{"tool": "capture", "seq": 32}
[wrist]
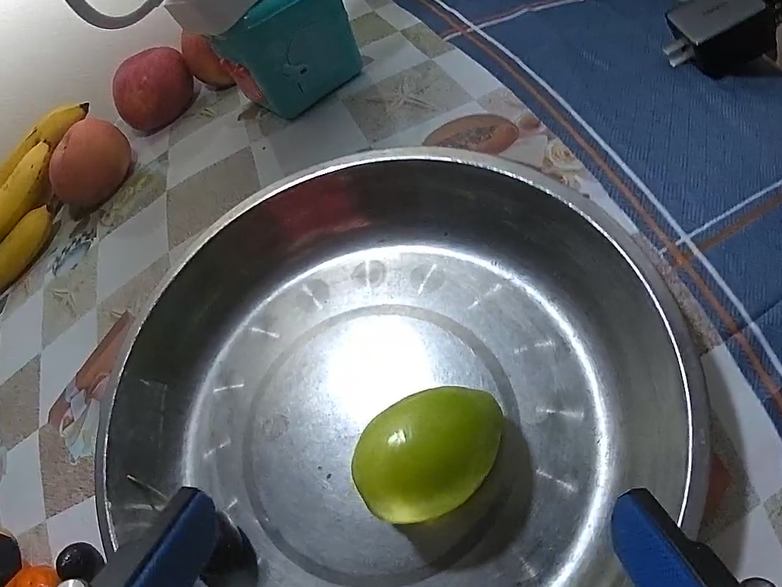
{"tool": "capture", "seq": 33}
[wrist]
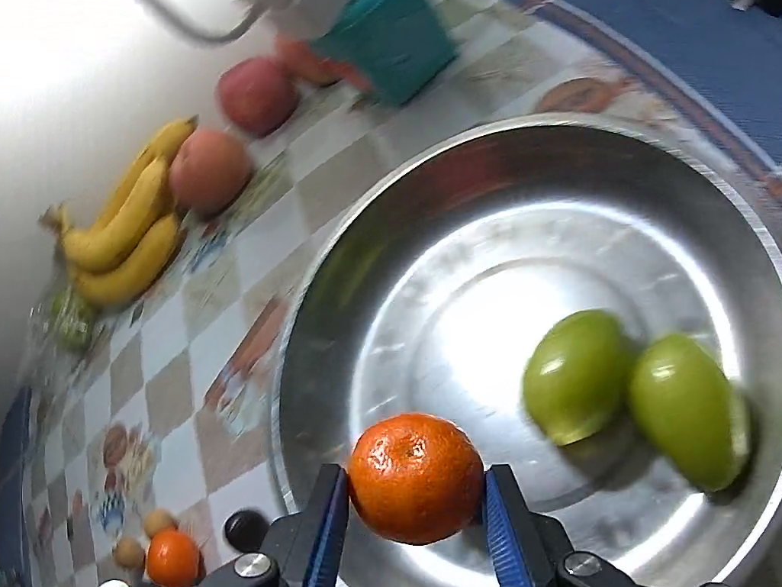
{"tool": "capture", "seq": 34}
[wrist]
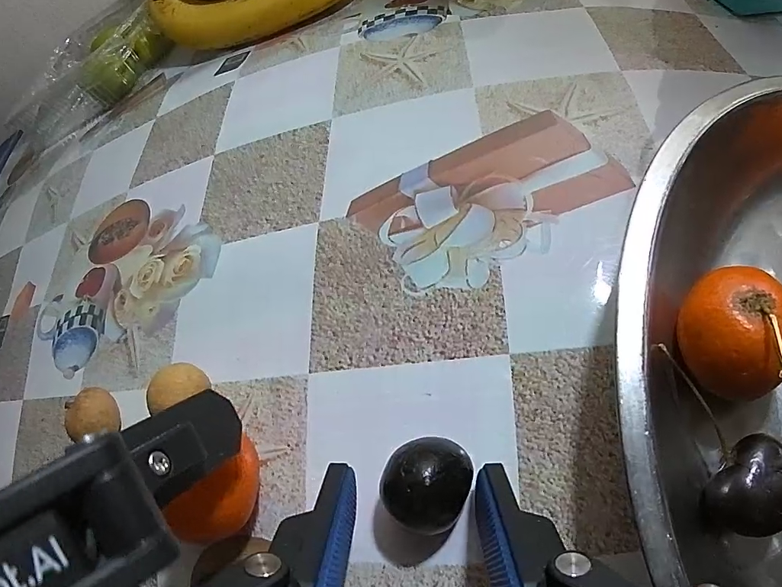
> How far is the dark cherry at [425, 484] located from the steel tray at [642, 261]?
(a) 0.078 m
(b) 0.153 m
(a)
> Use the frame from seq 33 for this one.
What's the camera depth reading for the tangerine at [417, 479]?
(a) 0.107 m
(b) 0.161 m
(a)
